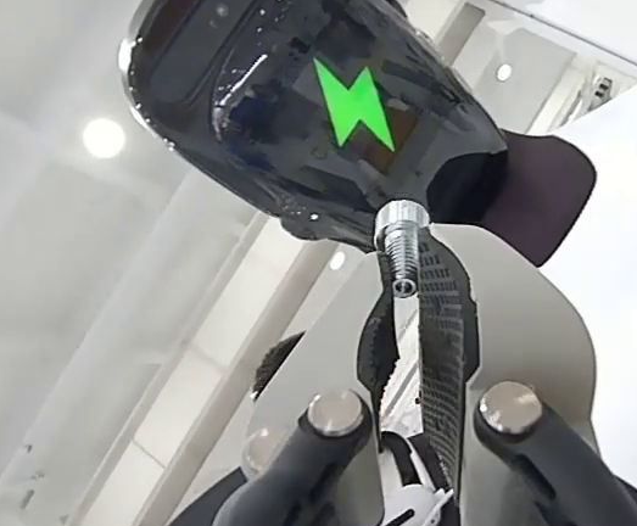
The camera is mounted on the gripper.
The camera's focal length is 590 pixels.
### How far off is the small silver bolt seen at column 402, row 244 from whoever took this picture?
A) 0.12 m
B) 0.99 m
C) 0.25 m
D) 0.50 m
A

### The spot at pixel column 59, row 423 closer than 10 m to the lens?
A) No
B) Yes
B

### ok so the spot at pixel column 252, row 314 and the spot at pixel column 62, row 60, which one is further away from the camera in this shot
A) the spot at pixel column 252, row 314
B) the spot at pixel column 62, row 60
A

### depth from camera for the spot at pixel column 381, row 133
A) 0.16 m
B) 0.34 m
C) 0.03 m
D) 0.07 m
B

